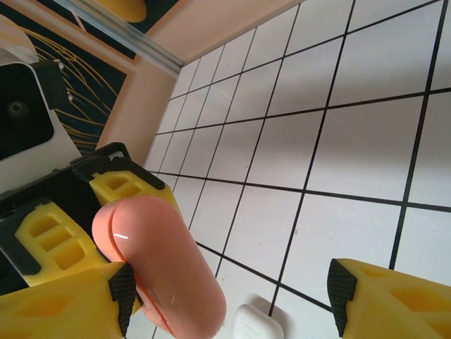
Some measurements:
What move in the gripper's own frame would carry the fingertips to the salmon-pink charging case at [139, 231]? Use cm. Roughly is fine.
left by 3cm, up by 2cm, forward by 0cm
